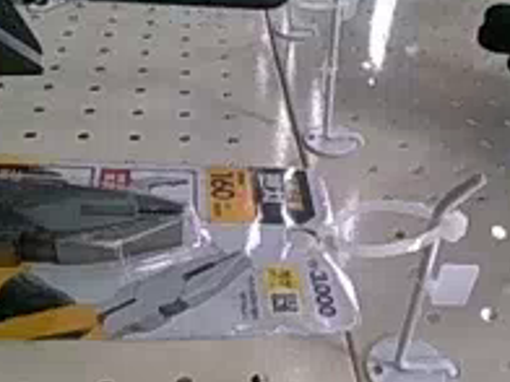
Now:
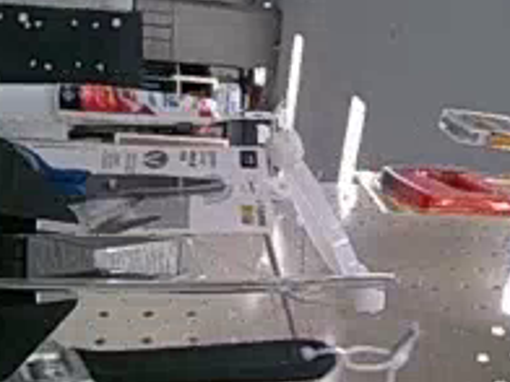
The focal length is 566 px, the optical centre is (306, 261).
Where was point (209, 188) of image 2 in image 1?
out of view
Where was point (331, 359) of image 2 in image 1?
out of view
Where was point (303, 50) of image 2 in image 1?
out of view
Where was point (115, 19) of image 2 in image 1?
out of view
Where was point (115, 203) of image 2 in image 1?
out of view
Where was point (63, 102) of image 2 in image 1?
out of view
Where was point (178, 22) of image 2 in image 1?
out of view
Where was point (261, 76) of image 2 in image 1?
out of view
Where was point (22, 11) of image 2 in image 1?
out of view
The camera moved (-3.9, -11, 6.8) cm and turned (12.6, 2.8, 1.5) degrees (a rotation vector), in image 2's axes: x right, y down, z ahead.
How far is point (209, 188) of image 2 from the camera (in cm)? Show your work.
Match in image 1: out of view, so can't triangulate
Depth by eye ≈ 36.9 cm
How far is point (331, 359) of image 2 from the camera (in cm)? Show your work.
Match in image 1: out of view, so can't triangulate
Depth by eye ≈ 23.6 cm
